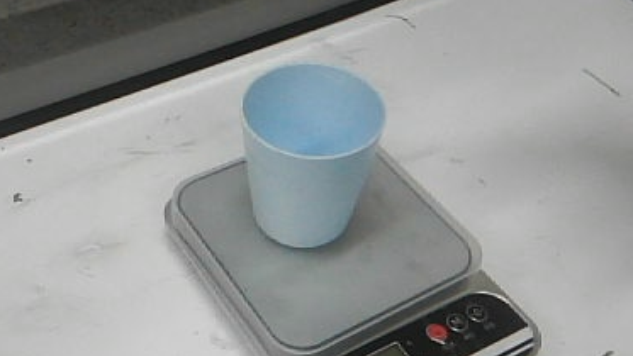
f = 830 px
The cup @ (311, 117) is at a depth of eighteen inches.
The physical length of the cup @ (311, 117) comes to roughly four inches.
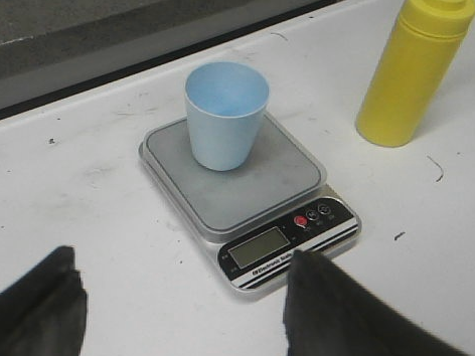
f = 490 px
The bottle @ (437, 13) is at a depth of seventeen inches.
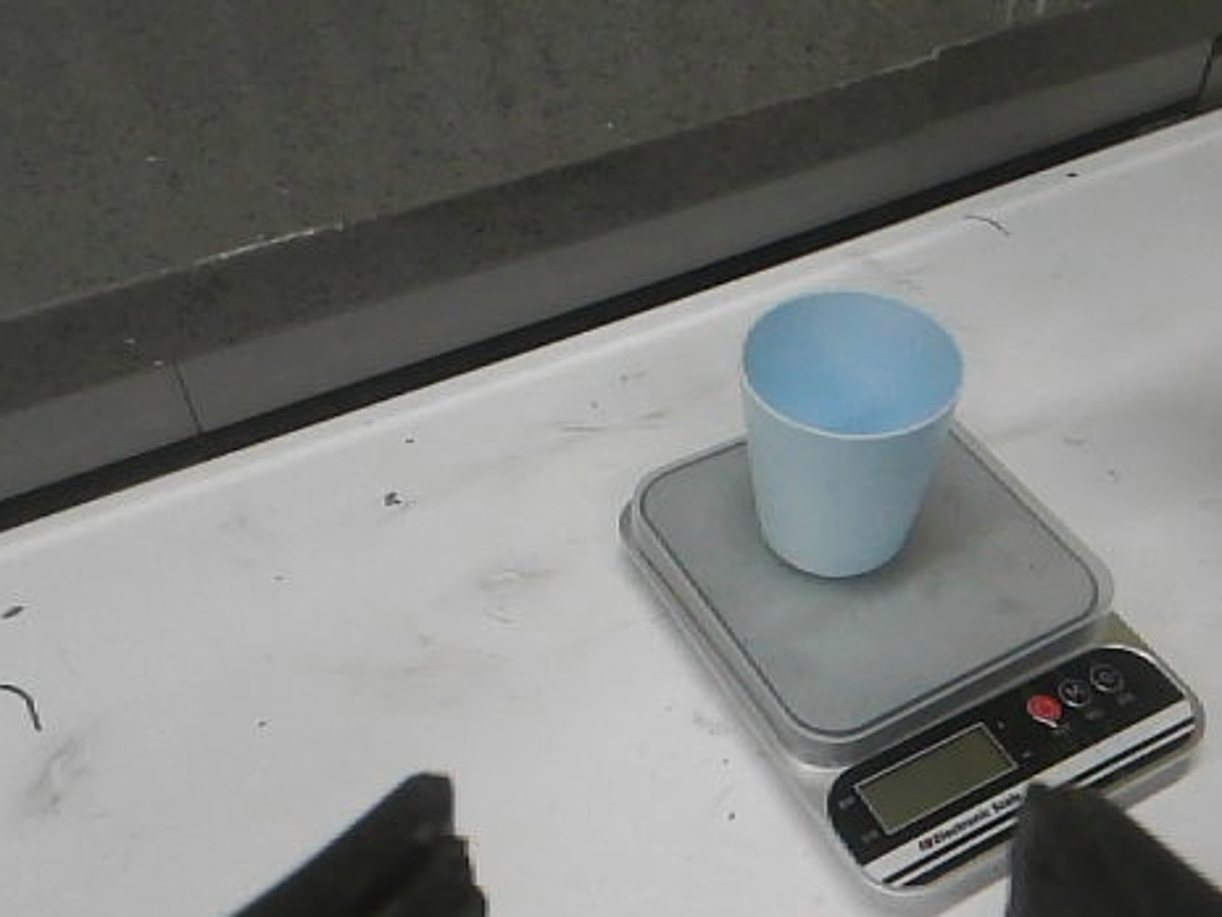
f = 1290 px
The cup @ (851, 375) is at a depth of eighteen inches.
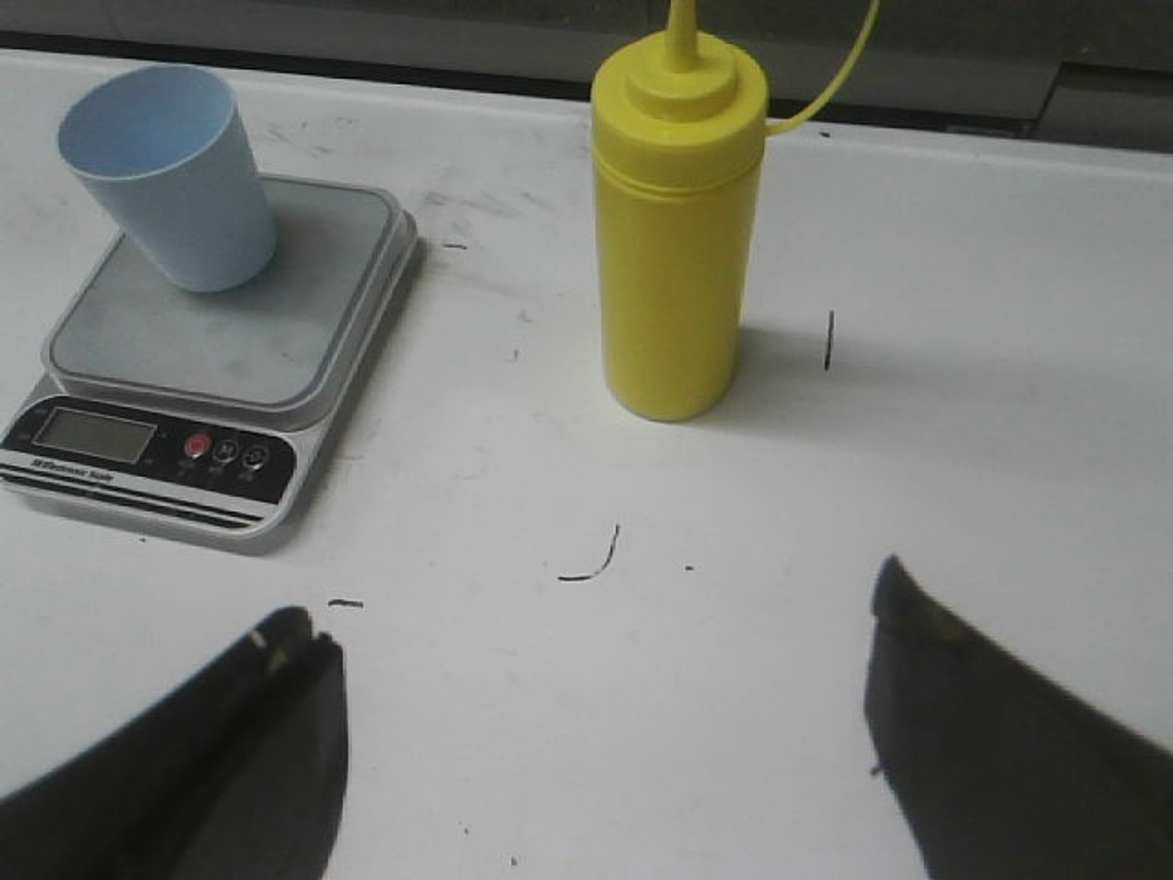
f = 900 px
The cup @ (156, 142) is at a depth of sixteen inches.
